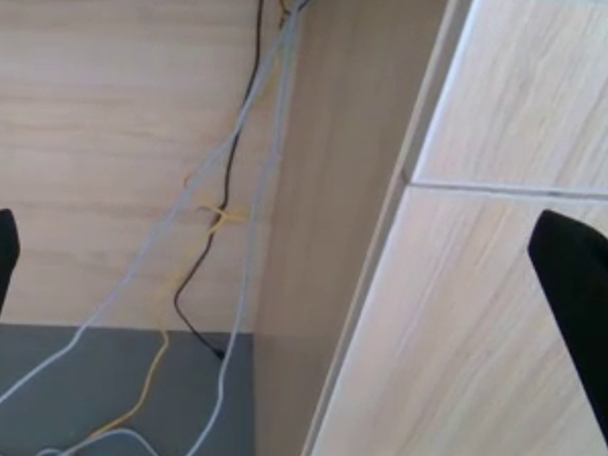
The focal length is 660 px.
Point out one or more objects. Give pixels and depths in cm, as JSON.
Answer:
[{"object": "cabinet doors", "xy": [536, 386], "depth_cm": 56.2}]

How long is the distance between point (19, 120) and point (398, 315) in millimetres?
743

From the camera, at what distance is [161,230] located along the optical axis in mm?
1159

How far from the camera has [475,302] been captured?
0.479 metres

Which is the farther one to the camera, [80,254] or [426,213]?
[80,254]

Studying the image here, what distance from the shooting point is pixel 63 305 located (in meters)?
1.290

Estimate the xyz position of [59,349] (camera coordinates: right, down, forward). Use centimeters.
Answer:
(-48.6, 24.5, 128.6)

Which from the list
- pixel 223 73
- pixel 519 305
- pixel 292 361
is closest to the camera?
pixel 519 305

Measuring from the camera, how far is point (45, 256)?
1.190 m

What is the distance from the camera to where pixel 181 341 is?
52.35 inches

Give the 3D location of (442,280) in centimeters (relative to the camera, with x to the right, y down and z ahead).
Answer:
(9.2, 3.7, 46.0)

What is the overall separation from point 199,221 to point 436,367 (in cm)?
68.5

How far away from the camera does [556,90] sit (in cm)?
35.3

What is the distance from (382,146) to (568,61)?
15.5 cm

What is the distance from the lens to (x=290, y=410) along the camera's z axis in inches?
32.14

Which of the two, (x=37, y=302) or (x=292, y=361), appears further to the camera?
(x=37, y=302)

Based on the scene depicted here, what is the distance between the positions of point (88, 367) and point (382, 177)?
3.191 feet

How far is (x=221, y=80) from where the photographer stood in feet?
3.165
